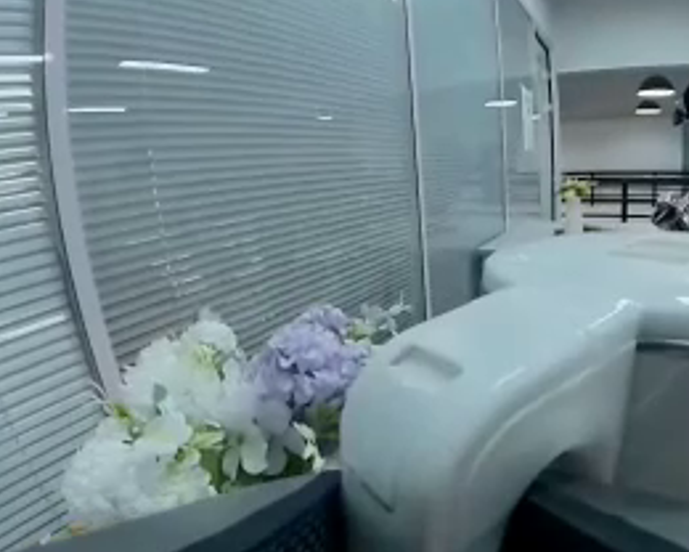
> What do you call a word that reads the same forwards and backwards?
A palindrome
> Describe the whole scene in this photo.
This is an indoor space with a glass partition and window blinds running along the left. A bunch of flowers sits in front of it, next to a large, glossy, pale curved object. In the background there are dark hanging lamps, a railing and another small plant or bunch of flowers.
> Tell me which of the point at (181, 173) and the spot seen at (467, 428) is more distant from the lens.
The point at (181, 173)
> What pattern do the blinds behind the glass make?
Thin horizontal stripes
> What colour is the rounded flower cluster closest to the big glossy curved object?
It is a light purple, like lavender.
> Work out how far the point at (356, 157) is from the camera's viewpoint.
40.8 in
